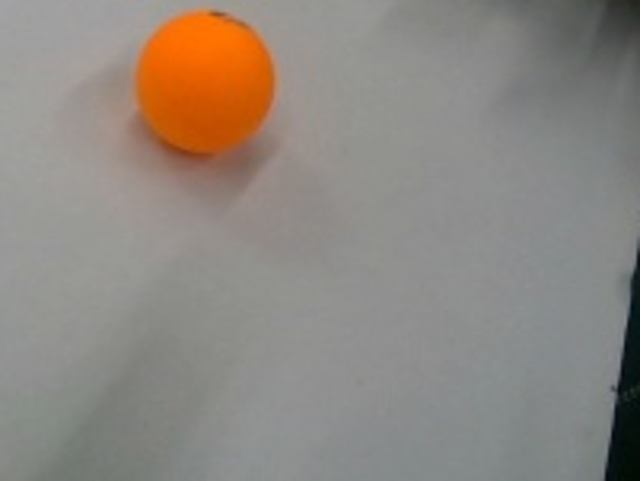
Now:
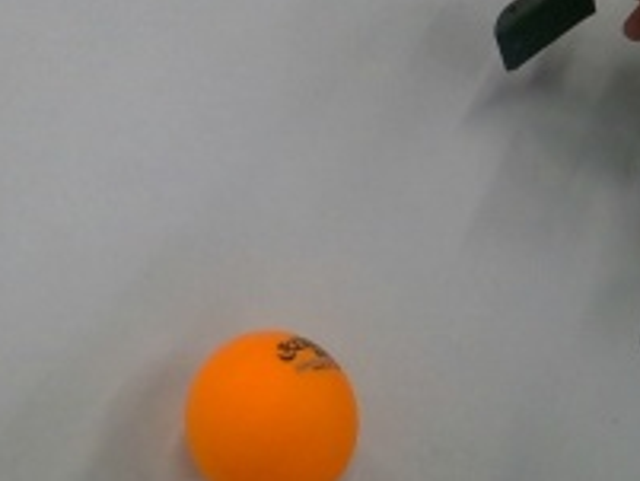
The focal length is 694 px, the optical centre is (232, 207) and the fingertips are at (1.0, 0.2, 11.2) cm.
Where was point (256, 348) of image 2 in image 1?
[192, 12]
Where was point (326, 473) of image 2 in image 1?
[251, 115]
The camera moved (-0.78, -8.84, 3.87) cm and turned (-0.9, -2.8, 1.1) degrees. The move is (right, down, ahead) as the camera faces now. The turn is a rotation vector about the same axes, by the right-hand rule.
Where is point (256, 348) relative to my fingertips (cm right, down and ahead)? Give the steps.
Match in image 1: (192, 12)
Lens distortion: small
Without the rotation = (192, 12) rotated by (0.9, 2.8, -1.1) degrees = (222, 1)
Parallax in y = 1 - 348 = -347 px
Pixels from centre = 1 - 207 = -206 px
Depth = (focal length * move down - pixels from centre * move ahead) / parallax = (694 * (-8.84) - (-206) * 3.87) / (-347) = (-6134.96 - (-797.22)) / (-347) = -5337.74 / (-347) = 15.4 cm
Right of the camera = (x - centre x) * depth / focal length = (256 - 232) * 15.4 / 694 = 0.5 cm
Down from the camera = (y - centre y) * depth / focal length = (348 - 207) * 15.4 / 694 = 3.1 cm
From the fingertips = (right, down, depth) - fingertips = (0.5, 3.1, 15.4) - (1.0, 0.2, 11.2) = (-0.5, 2.9, 4.2) cm
Would the fingertips close on that exact spot? no
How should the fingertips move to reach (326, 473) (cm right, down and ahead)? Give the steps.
Match in image 1: (251, 115)
Lens distortion: small
Without the rotation = (251, 115) rotated by (0.9, 2.8, -1.1) degrees = (283, 103)
Parallax in y = 103 - 473 = -370 px
Pixels from centre = 103 - 207 = -104 px
Depth = (focal length * move down - pixels from centre * move ahead) / parallax = (694 * (-8.84) - (-104) * 3.87) / (-370) = (-6134.96 - (-402.48)) / (-370) = -5732.48 / (-370) = 15.5 cm
Right of the camera = (x - centre x) * depth / focal length = (326 - 232) * 15.5 / 694 = 2.1 cm
Down from the camera = (y - centre y) * depth / focal length = (473 - 207) * 15.5 / 694 = 5.9 cm
From the fingertips = (right, down, depth) - fingertips = (2.1, 5.9, 15.5) - (1.0, 0.2, 11.2) = (1.1, 5.7, 4.3) cm
Would the fingertips close on that exact spot? no
